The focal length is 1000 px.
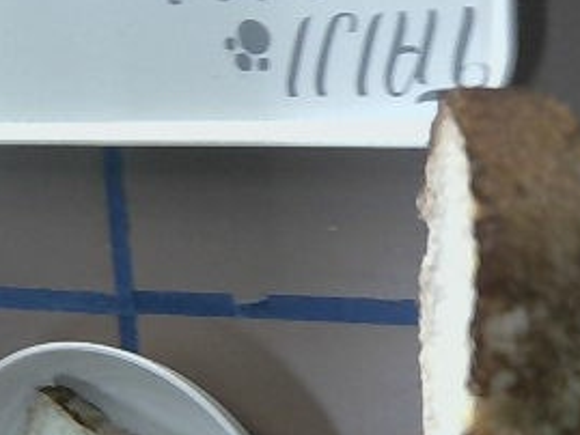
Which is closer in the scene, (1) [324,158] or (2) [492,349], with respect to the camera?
(2) [492,349]

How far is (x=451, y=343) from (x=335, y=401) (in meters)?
0.272

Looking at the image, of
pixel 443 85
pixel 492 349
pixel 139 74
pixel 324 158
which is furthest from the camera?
pixel 139 74

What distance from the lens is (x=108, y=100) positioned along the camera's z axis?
425 millimetres

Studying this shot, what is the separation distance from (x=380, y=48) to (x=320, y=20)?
0.087ft

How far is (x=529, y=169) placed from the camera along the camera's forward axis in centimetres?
11.2

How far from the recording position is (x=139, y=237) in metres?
0.428

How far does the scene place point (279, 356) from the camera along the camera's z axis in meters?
0.398

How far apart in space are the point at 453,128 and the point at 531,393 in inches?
1.41

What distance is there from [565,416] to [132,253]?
34.0 centimetres

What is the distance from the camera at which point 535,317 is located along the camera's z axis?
0.346ft

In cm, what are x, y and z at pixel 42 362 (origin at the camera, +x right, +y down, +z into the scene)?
(-10.3, 6.1, 43.3)

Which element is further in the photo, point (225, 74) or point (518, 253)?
point (225, 74)

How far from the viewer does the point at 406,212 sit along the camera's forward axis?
36.2cm

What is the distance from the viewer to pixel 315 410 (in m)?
0.392

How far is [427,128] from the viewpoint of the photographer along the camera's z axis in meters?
0.350

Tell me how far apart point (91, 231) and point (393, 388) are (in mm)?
152

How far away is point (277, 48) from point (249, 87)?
0.063ft

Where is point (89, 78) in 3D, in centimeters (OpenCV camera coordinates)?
(-8.2, -5.7, 42.9)

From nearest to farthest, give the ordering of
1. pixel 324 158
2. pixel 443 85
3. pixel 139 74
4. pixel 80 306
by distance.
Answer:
pixel 443 85
pixel 324 158
pixel 139 74
pixel 80 306

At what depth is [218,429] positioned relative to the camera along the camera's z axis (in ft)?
1.322

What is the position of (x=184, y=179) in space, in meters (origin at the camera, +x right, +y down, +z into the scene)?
(-0.042, -0.015, 0.413)

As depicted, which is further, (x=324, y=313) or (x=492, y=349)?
(x=324, y=313)
